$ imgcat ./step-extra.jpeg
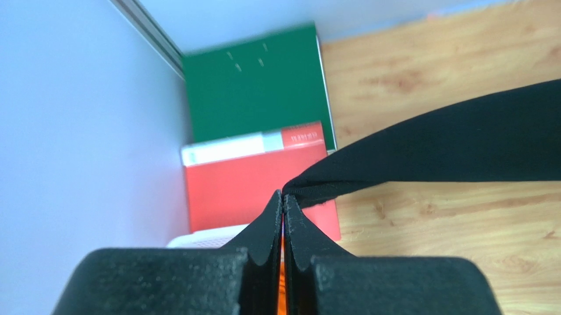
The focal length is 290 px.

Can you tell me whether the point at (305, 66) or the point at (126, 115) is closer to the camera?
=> point at (126, 115)
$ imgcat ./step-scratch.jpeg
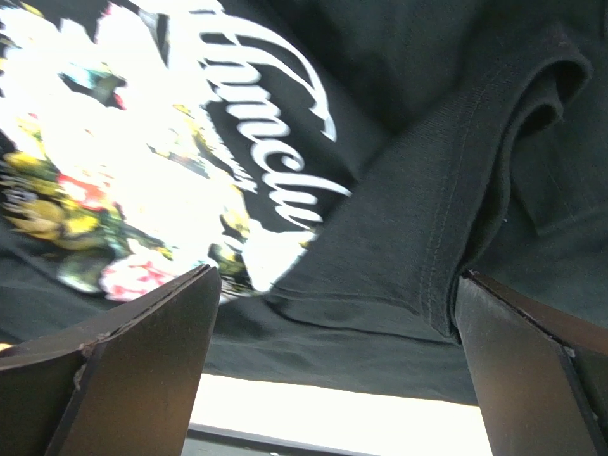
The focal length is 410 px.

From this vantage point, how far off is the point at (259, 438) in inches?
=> 15.2
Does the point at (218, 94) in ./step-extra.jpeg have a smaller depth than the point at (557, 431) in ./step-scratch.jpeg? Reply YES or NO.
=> NO
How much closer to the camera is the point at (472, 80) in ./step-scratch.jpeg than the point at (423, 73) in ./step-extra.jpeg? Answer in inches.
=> 18.5
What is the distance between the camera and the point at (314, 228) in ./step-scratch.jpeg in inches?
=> 8.1
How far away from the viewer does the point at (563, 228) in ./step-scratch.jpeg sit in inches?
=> 6.1
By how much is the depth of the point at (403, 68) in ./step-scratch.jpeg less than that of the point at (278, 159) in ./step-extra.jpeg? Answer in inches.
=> 17.3
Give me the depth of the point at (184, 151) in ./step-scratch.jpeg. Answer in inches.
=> 9.1
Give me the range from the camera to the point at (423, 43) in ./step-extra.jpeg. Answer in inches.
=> 25.0
